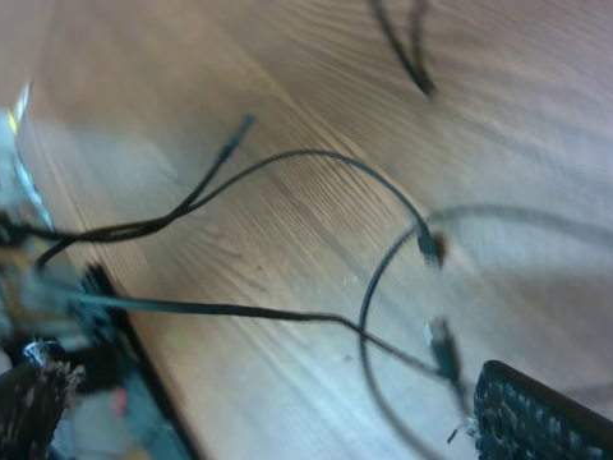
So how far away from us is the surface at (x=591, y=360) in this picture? 0.27 m
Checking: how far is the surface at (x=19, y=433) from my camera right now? 0.08 m
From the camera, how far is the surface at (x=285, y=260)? 0.40 m
